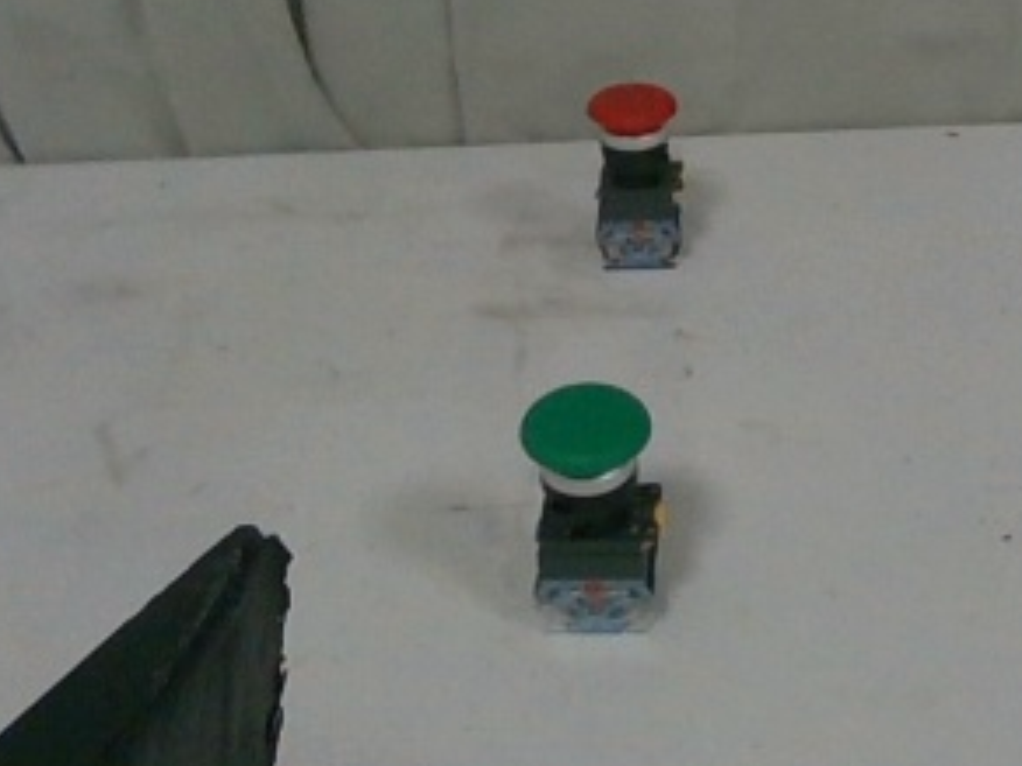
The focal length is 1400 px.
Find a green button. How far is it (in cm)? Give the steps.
Pixel: (586, 431)
Edge pixels: (523, 430), (649, 430)
Apparent span = 649 − 523 = 126 px
Real span ≈ 3.6 cm
Depth = focal length × real span ÷ apparent span = 1400 × 3.6 ÷ 126 = 40.0 cm
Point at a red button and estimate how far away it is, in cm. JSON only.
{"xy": [631, 113], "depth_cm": 58.3}
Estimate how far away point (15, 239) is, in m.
0.653
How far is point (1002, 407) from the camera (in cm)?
52.8
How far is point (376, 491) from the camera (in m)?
0.496
